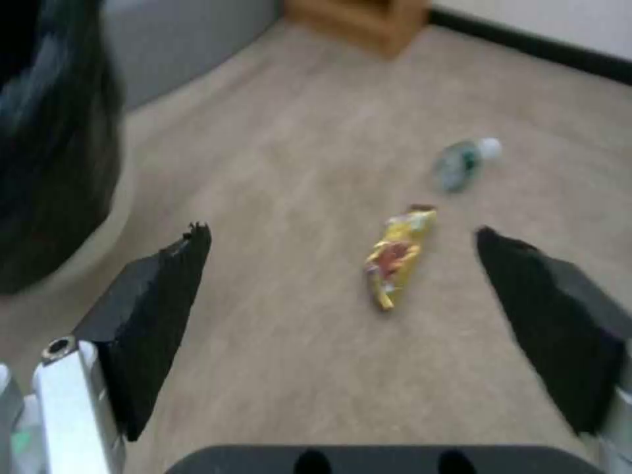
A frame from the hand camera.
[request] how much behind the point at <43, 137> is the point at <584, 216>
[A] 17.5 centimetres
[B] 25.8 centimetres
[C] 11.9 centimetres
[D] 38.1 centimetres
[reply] D
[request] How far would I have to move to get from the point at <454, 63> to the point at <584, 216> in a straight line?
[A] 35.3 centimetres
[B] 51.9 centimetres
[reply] B
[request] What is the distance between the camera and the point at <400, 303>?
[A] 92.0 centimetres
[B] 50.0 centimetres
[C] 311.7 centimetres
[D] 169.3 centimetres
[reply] B
